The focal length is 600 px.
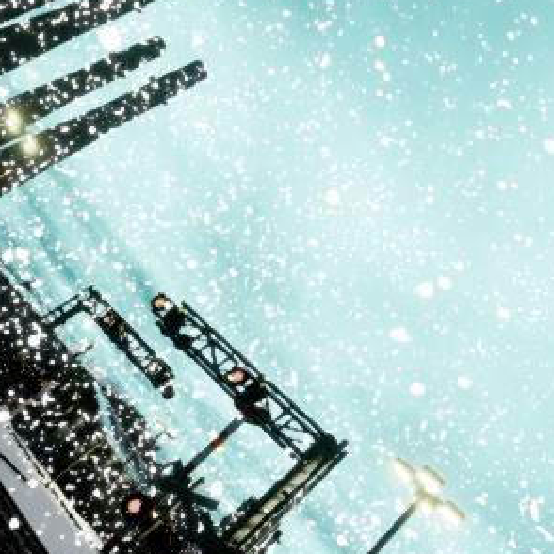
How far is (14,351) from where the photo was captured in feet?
107

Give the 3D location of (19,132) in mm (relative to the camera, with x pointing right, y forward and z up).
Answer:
(-12268, 29614, 6921)

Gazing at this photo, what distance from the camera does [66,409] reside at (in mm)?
58296

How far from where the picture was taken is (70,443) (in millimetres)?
61971

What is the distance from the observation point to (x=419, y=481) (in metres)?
17.5

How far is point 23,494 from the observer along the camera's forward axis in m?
33.3

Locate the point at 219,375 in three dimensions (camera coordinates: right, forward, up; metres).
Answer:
(-1.80, 19.43, -3.17)

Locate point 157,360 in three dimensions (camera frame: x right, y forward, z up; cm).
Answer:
(-620, 3196, -439)

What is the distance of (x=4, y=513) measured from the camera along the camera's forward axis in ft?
77.5

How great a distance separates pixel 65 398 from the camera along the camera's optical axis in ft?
189

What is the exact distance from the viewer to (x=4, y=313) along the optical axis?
213ft

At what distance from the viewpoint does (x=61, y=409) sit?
190ft
